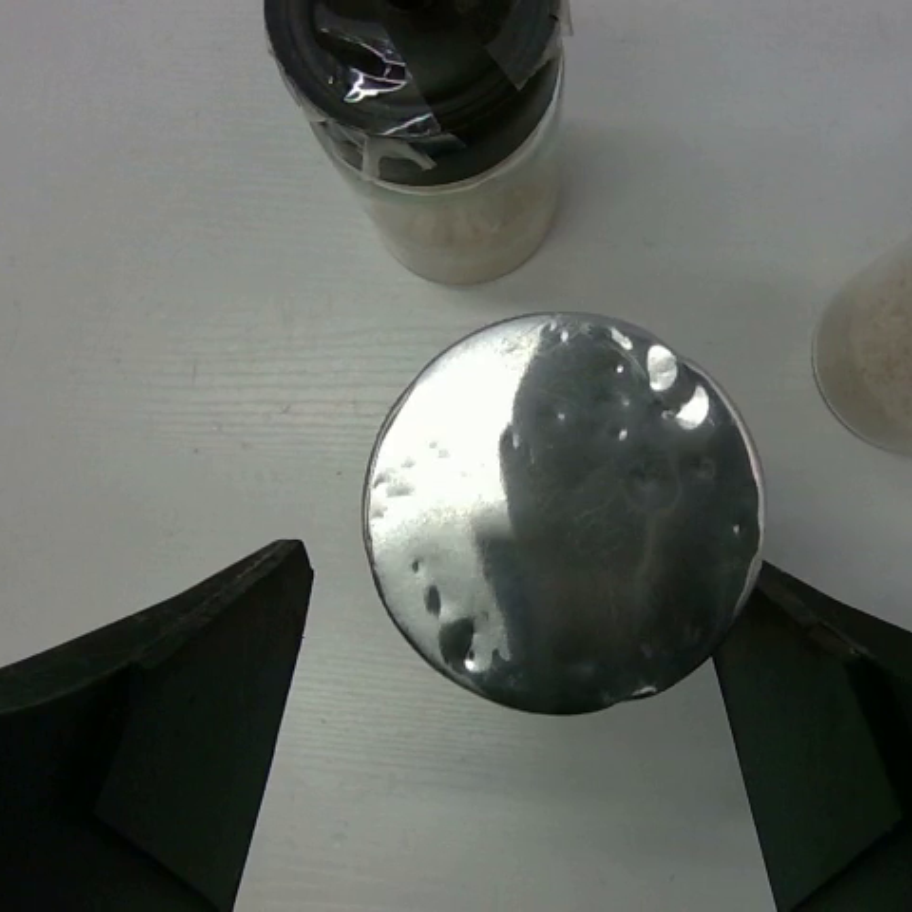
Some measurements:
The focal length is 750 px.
**Question:** Does the extended centerline of the gripper come within 3cm of the black-lidded jar @ (422, 114)? True or false?
**Answer:** False

**Question:** How far does the hand have to reach forward to get level with the black-lidded jar @ (422, 114)? A rough figure will do. Use a full sentence.
**Answer:** The approach-axis offset between the TCP and the black-lidded jar @ (422, 114) is 7cm.

